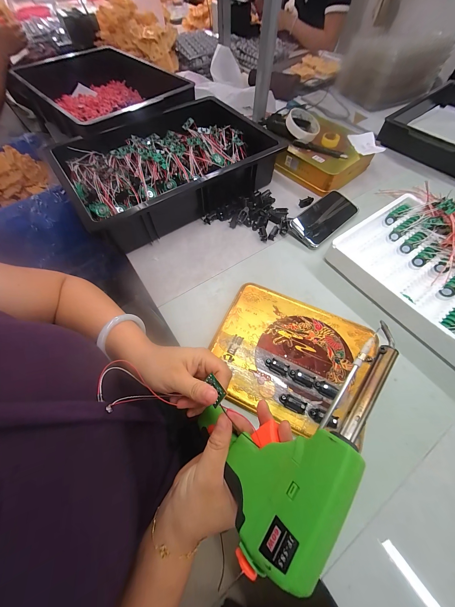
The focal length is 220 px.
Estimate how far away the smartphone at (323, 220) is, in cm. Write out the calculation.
Edge pixels: (297, 239), (345, 197)
True size parallel to the image plane: about 14.0 cm
Apparent size = sqrt((345 - 297)^2 + (239 - 197)^2) = 64 px
Depth = focal length * true size / apparent size = 220 * 14.0 / 64 = 48.1 cm
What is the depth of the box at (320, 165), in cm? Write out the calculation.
Edge pixels: (351, 132), (299, 185)
True size parallel to the image plane: about 18.5 cm
Apparent size = sqrt((351 - 299)^2 + (185 - 132)^2) = 74 px
Depth = focal length * true size / apparent size = 220 * 18.5 / 74 = 55.0 cm
